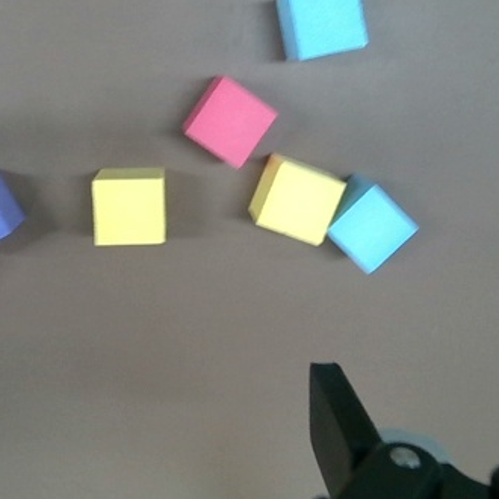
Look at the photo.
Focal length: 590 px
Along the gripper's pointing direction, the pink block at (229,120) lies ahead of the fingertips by 0.361 metres.
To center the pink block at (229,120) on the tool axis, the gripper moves 0.057 metres right and 0.057 metres up.
